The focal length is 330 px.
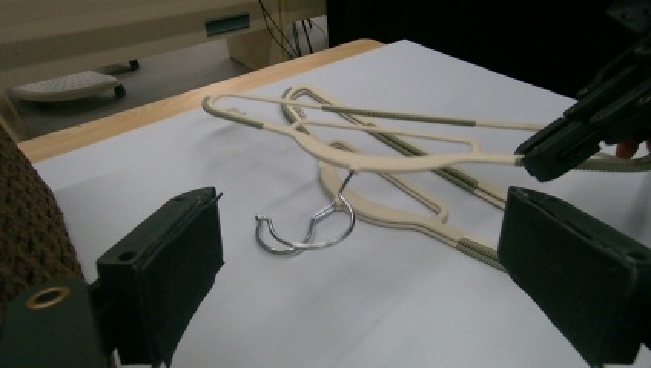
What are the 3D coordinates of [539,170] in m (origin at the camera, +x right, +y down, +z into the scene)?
(0.144, -0.009, 0.223)

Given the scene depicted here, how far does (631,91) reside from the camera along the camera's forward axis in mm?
212

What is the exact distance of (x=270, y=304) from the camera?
24.1 cm

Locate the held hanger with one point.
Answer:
(369, 157)

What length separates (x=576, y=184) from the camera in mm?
343

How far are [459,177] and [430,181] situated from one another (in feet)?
0.10

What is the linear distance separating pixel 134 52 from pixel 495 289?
1467 millimetres

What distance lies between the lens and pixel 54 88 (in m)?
1.50

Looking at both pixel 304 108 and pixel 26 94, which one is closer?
pixel 304 108

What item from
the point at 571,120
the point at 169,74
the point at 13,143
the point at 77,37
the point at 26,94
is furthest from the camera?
the point at 169,74

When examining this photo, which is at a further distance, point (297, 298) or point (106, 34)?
point (106, 34)

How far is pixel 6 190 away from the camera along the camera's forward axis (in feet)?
0.62

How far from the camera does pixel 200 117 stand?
0.43 metres

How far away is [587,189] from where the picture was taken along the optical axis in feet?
1.11

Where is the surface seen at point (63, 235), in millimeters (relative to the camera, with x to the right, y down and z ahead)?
(-201, 39, 253)

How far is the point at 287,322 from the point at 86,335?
19.5cm

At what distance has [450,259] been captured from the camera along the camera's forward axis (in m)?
0.27

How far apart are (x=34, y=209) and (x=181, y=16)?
1.35m
